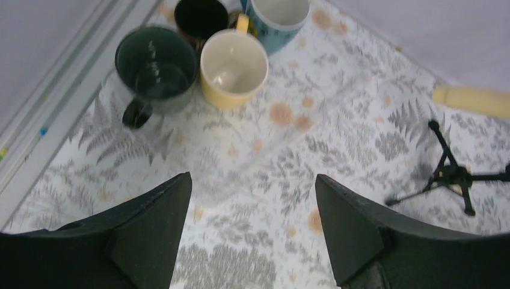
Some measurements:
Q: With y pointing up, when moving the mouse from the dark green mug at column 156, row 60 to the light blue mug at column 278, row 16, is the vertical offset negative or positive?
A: positive
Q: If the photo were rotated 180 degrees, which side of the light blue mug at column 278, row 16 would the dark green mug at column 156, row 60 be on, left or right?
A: right
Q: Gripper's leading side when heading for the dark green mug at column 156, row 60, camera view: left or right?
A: left
